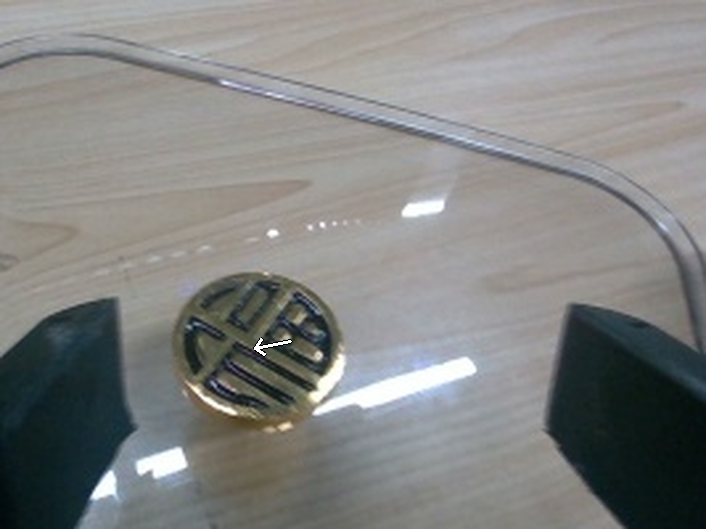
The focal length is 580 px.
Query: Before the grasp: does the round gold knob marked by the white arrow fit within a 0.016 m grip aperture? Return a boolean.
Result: False
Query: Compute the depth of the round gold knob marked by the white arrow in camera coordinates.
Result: 0.110 m.
